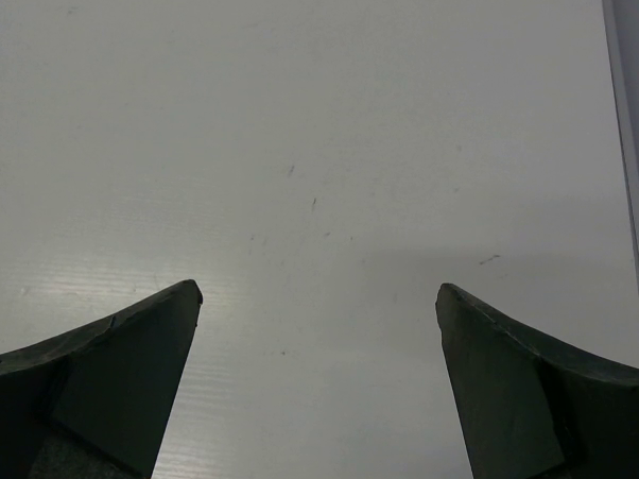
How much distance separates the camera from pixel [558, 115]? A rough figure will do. 0.37 m
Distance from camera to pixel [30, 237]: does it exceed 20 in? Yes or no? no
